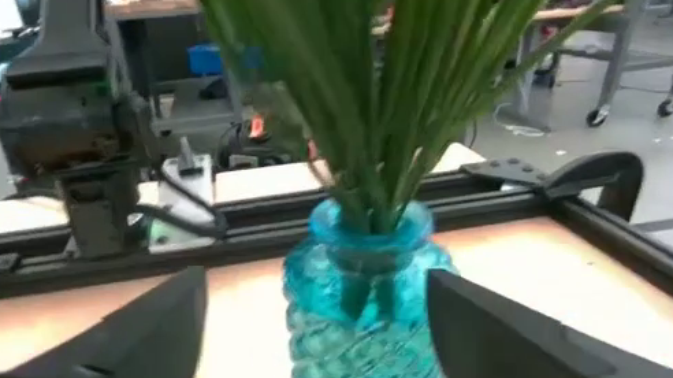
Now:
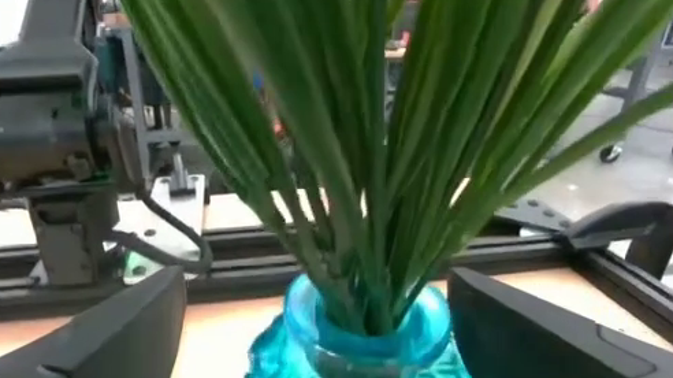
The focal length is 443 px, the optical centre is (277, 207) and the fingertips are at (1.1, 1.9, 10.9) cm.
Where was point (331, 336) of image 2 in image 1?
[345, 242]
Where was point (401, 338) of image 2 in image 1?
[397, 233]
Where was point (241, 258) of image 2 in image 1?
[252, 225]
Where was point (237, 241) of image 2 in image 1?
[246, 211]
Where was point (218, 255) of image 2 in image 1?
[231, 224]
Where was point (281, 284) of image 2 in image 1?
[288, 245]
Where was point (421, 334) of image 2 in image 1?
[411, 233]
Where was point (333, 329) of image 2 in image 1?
[347, 235]
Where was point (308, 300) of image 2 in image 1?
[324, 217]
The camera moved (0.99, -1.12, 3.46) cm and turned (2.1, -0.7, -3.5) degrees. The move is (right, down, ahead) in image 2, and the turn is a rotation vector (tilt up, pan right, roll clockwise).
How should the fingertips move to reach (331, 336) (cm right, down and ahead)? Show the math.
Match in image 1: (345, 242)
Lens distortion: small
Corrected for the turn = (345, 242) rotated by (-2.1, 0.7, 3.5) degrees = (348, 263)
Shift in y = 263 - 336 = -73 px
Pixels from centre = 263 - 207 = 56 px
Depth = (focal length * move down - pixels from centre * move ahead) / shift = (443 * (-1.12) - 56 * 3.46) / (-73) = (-496.16 - 193.76) / (-73) = -689.92 / (-73) = 9.5 cm
Right of the camera = (x - centre x) * depth / focal length = (331 - 277) * 9.5 / 443 = 1.2 cm
Down from the camera = (y - centre y) * depth / focal length = (336 - 207) * 9.5 / 443 = 2.8 cm
From the fingertips = (right, down, depth) - fingertips = (1.2, 2.8, 9.5) - (1.1, 1.9, 10.9) = (0.1, 0.9, -1.4) cm
Would closing now pinch that exact spot? yes
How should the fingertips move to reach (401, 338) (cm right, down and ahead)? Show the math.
Match in image 1: (397, 233)
Lens distortion: small
Corrected for the turn = (397, 233) rotated by (-2.1, 0.7, 3.5) degrees = (401, 257)
Shift in y = 257 - 338 = -81 px
Pixels from centre = 257 - 207 = 50 px
Depth = (focal length * move down - pixels from centre * move ahead) / shift = (443 * (-1.12) - 50 * 3.46) / (-81) = (-496.16 - 173) / (-81) = -669.16 / (-81) = 8.3 cm
Right of the camera = (x - centre x) * depth / focal length = (401 - 277) * 8.3 / 443 = 2.3 cm
Down from the camera = (y - centre y) * depth / focal length = (338 - 207) * 8.3 / 443 = 2.5 cm
From the fingertips = (right, down, depth) - fingertips = (2.3, 2.5, 8.3) - (1.1, 1.9, 10.9) = (1.2, 0.6, -2.6) cm
Would closing now pinch that exact spot? maybe
